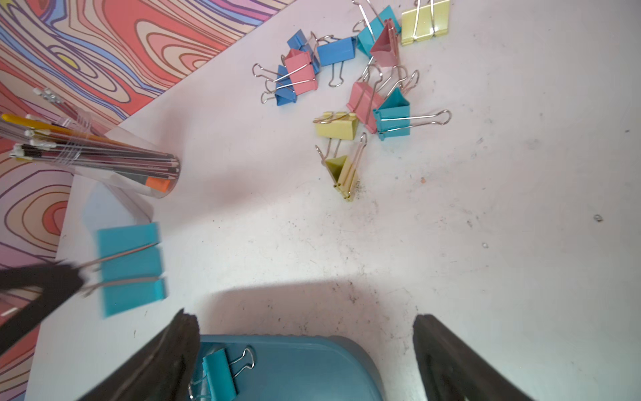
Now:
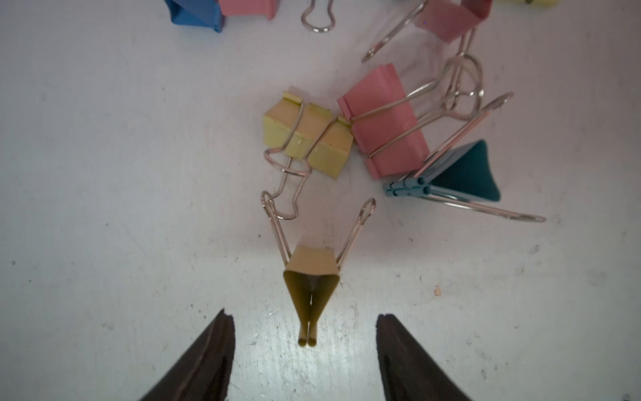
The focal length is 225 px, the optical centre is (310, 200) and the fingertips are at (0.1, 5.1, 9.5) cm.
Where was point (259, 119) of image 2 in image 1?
[314, 128]
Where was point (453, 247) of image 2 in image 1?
[426, 154]
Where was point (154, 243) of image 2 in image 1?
[271, 196]
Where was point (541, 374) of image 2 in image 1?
[513, 214]
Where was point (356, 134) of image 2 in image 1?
[358, 116]
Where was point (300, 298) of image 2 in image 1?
[332, 169]
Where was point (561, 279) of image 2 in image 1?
[505, 152]
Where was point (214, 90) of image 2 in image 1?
[295, 124]
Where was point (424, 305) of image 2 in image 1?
[416, 190]
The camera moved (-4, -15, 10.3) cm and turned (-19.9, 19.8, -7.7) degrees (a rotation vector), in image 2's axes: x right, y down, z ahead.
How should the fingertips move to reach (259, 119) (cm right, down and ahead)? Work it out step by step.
In image 1: (314, 128)
Lens distortion: small
Without the rotation = (314, 128) rotated by (19.9, -19.8, 7.7) degrees = (244, 14)
Shift in y = 14 - 119 = -105 px
Pixels from centre = 14 - 200 = -186 px
Depth = (focal length * move down - pixels from centre * move ahead) / shift = (225 * (-15) - (-186) * 10.3) / (-105) = (-3375 - (-1915.8)) / (-105) = -1459.2 / (-105) = 13.9 cm
Right of the camera: about -3.1 cm
Down from the camera: about -4.7 cm
Offset = (right, down, depth) - fingertips = (-3.1, -4.7, 13.9) - (0.1, 5.1, 9.5) = (-3.2, -9.8, 4.4) cm
Is that point where the fingertips would close? no
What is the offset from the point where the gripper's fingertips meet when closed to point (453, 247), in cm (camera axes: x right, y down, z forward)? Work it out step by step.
In image 1: (426, 154)
Lens distortion: small
Without the rotation = (426, 154) rotated by (19.9, -19.8, 7.7) degrees = (357, 85)
Shift in y = 85 - 247 = -162 px
Pixels from centre = 85 - 200 = -115 px
Depth = (focal length * move down - pixels from centre * move ahead) / shift = (225 * (-15) - (-115) * 10.3) / (-162) = (-3375 - (-1184.5)) / (-162) = -2190.5 / (-162) = 13.5 cm
Right of the camera: about 8.6 cm
Down from the camera: about 2.6 cm
Offset = (right, down, depth) - fingertips = (8.6, 2.6, 13.5) - (0.1, 5.1, 9.5) = (8.5, -2.5, 4.0) cm
Is that point where the fingertips would close? no
